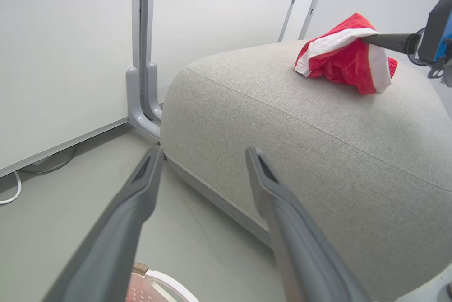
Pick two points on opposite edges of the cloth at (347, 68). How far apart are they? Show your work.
True size ≈ 12.1 cm
Opposite edges: (325, 33), (364, 95)
Apparent size = sqrt((364 - 325)^2 + (95 - 33)^2) = 73 px
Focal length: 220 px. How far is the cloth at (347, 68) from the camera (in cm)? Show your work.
Distance = focal length * true size / apparent size = 220 * 12.1 / 73 = 36.5 cm
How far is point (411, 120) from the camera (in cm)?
34.3
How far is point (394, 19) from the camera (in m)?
1.038
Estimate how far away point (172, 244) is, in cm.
48.7
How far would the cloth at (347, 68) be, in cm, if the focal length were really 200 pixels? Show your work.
Distance = focal length * true size / apparent size = 200 * 12.1 / 73 = 33.2 cm
